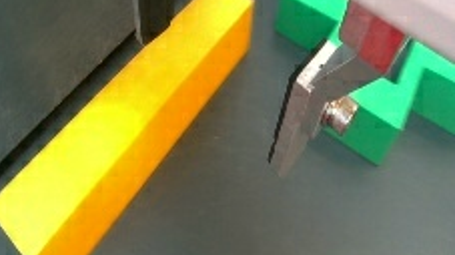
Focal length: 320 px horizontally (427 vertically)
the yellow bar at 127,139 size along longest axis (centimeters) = 19.8
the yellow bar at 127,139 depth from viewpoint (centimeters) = 17.8
